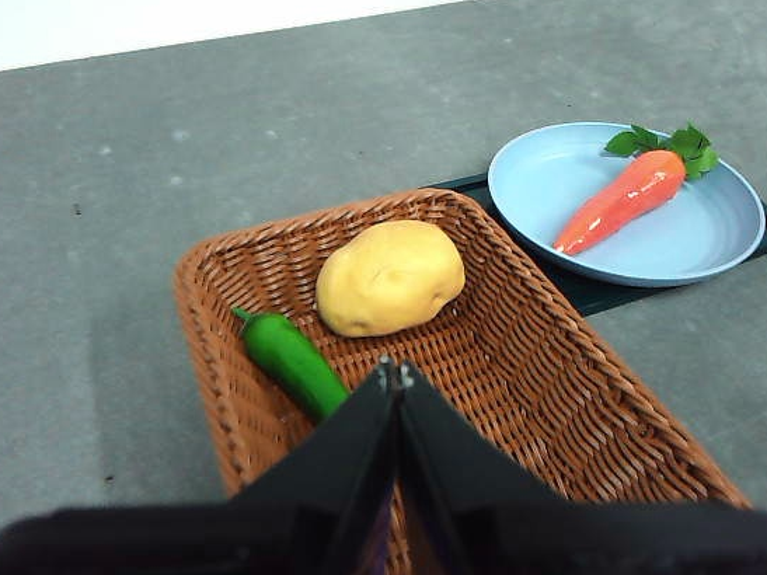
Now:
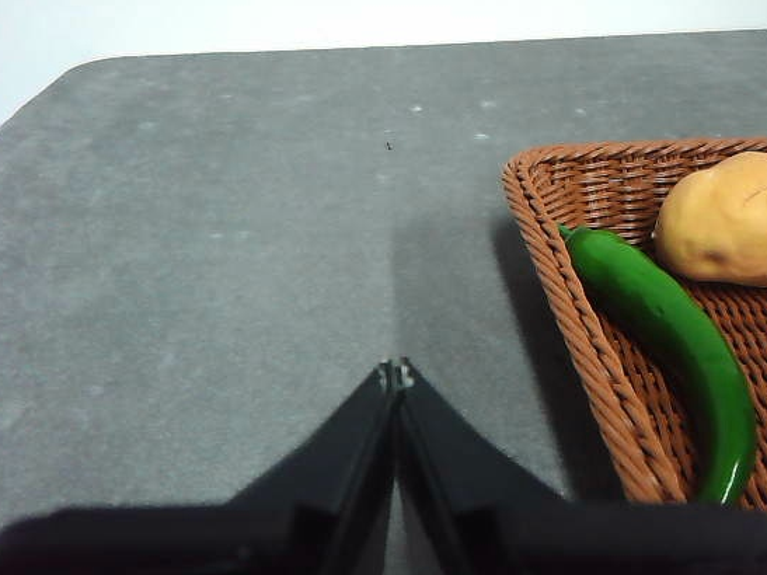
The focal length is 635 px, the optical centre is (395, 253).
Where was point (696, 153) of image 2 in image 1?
[345, 219]
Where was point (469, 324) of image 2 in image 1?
[169, 421]
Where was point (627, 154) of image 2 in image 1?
[287, 233]
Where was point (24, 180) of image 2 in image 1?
out of view
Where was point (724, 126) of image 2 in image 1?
[394, 137]
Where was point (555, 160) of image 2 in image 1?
[224, 251]
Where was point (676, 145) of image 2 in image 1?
[329, 214]
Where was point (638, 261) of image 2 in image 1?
[297, 347]
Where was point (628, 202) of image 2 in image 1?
[298, 270]
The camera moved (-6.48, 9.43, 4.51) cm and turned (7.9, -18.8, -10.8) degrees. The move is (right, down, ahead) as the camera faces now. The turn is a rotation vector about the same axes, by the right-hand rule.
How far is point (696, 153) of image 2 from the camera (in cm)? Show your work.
Match in image 1: (345, 219)
Lens distortion: small
Without the rotation = (345, 219) rotated by (-7.9, 18.8, 10.8) degrees = (555, 318)
Disparity in y = 318 - 153 = 165 px
Pixels from centre = 318 - 253 = 65 px
Depth = (focal length * move down - pixels from centre * move ahead) / disparity = (635 * 9.43 - 65 * 4.51) / 165 = (5988.05 - 293.15) / 165 = 5694.9 / 165 = 34.5 cm
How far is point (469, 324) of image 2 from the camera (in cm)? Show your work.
Match in image 1: (169, 421)
Lens distortion: small
Without the rotation = (169, 421) rotated by (-7.9, 18.8, 10.8) degrees = (346, 478)
Disparity in y = 478 - 324 = 154 px
Pixels from centre = 478 - 253 = 225 px
Depth = (focal length * move down - pixels from centre * move ahead) / disparity = (635 * 9.43 - 225 * 4.51) / 154 = (5988.05 - 1014.75) / 154 = 4973.3 / 154 = 32.3 cm
